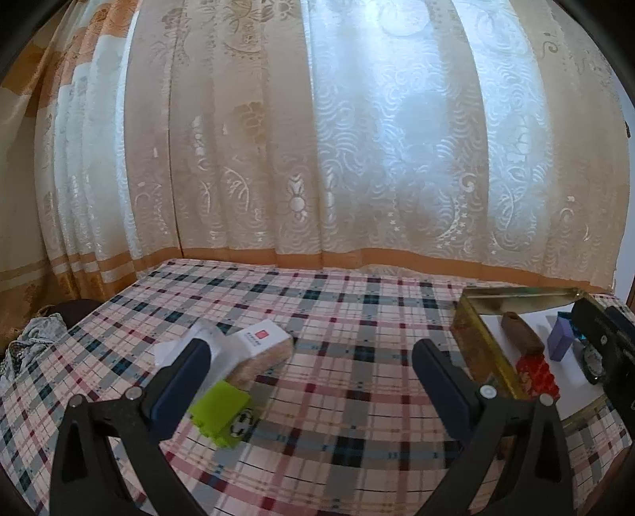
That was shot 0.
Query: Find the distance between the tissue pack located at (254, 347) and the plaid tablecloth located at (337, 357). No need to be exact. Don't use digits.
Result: eighty-three millimetres
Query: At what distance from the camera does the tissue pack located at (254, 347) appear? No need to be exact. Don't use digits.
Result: two hundred twelve millimetres
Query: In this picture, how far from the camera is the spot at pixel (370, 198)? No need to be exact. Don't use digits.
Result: three hundred sixty-five millimetres
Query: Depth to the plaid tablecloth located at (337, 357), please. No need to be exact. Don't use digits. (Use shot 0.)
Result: two hundred thirty-one millimetres
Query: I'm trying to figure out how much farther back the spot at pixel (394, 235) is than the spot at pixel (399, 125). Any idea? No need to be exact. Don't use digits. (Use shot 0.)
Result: seventy-five millimetres
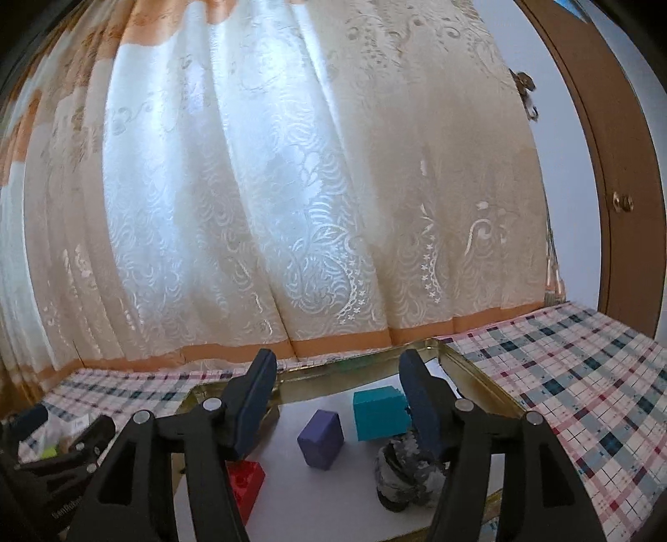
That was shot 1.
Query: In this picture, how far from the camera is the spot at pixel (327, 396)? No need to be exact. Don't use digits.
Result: two hundred seventy-two millimetres
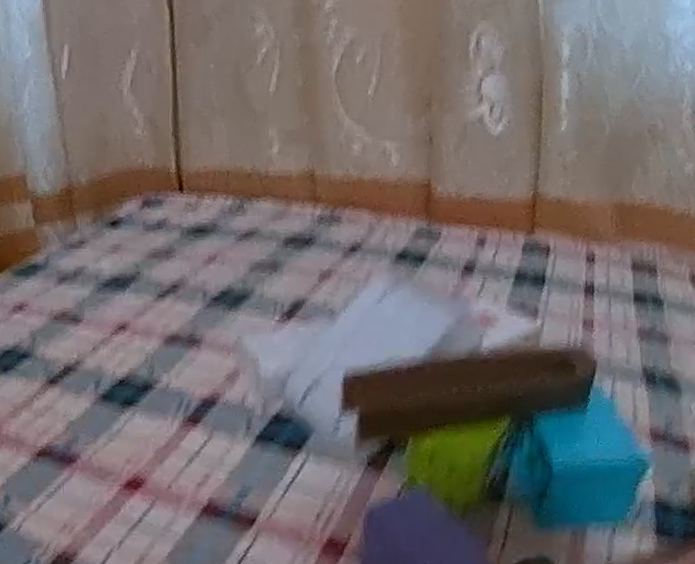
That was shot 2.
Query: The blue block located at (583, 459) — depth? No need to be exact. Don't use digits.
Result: two hundred eleven millimetres
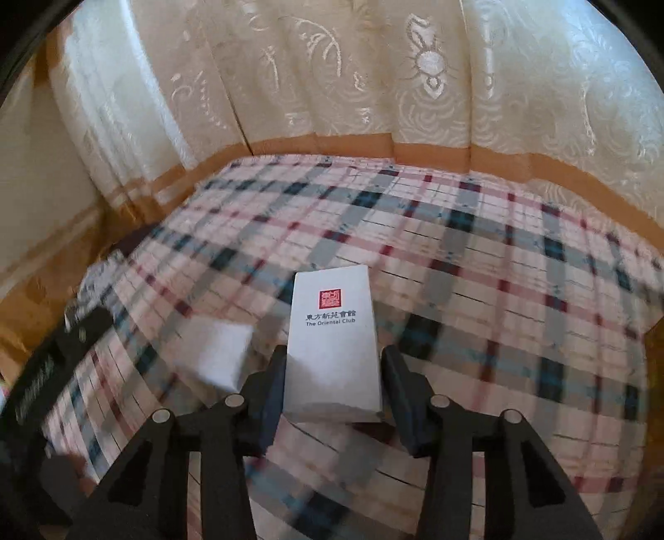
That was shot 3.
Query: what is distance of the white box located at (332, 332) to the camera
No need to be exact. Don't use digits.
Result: one hundred twelve millimetres
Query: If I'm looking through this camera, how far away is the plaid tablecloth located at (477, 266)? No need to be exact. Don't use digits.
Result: one hundred fifty-one millimetres
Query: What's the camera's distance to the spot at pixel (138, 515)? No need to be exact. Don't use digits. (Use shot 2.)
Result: two hundred nineteen millimetres
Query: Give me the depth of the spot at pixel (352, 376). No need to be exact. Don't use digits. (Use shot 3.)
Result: ninety-nine millimetres
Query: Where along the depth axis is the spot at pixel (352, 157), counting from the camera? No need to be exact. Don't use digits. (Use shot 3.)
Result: two hundred seventy-five millimetres
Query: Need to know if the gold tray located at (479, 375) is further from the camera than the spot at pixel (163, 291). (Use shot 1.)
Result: no
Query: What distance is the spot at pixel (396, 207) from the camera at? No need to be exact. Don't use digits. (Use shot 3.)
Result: two hundred three millimetres
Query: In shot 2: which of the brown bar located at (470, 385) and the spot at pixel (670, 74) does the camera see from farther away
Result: the spot at pixel (670, 74)
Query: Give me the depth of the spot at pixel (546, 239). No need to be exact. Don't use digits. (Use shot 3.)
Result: one hundred fifty-one millimetres
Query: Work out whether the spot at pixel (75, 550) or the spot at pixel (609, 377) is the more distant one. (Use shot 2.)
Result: the spot at pixel (609, 377)
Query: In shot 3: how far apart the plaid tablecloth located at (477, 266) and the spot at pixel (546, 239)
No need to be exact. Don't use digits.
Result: eighty millimetres
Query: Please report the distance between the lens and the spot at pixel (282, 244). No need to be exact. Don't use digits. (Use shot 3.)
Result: two hundred millimetres
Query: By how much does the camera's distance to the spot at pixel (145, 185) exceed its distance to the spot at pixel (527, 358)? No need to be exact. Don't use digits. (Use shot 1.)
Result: seventy millimetres
